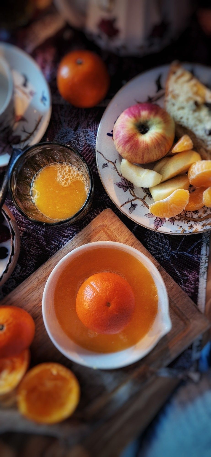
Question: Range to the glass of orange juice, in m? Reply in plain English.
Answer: 0.508 metres or so.

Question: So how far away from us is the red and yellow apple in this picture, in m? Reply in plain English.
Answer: The camera is 0.504 metres from the red and yellow apple.

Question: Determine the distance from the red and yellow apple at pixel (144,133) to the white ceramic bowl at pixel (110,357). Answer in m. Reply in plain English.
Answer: About 0.239 metres, straight-line.

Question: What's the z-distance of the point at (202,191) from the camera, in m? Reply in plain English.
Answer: The point at (202,191) sits about 0.504 metres away.

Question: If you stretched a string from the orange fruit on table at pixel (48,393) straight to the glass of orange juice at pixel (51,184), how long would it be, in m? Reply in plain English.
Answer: Just about 0.215 metres.

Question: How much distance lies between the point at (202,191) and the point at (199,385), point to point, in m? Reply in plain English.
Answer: Around 0.210 metres.

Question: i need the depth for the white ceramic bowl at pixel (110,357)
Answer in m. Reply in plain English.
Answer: It's about 0.480 metres away.

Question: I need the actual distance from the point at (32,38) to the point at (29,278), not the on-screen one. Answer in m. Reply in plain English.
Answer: Looks like 0.296 metres.

